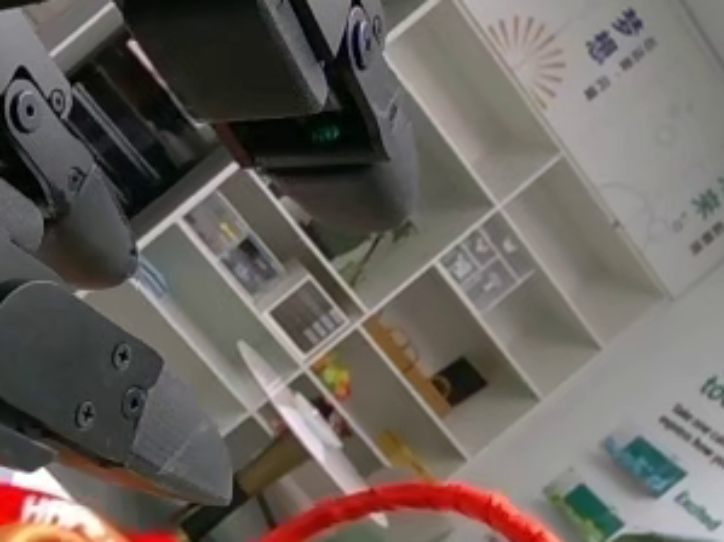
Does the gap between the lens and pixel column 485, row 446 exceed 170 centimetres?
Yes
Checking: how far is pixel column 575, row 231 from my camera right now? [centimeters] A rough figure will do. Say it as you would aloud.
Three hundred ninety-eight centimetres
What is the true 3D distance from pixel column 575, row 231 to pixel column 650, row 448? [centimeters] A rough figure will do. Say it as you would aloud.
Ninety-three centimetres
What's the distance to pixel column 156, row 204 from the camera position? [centimeters] A rough figure will do. Say it as you would aloud.
Three hundred fifty-eight centimetres
Find the depth of pixel column 531, row 257. [centimeters] A rough figure will do. Say it as you would aloud.
Three hundred eighty-nine centimetres
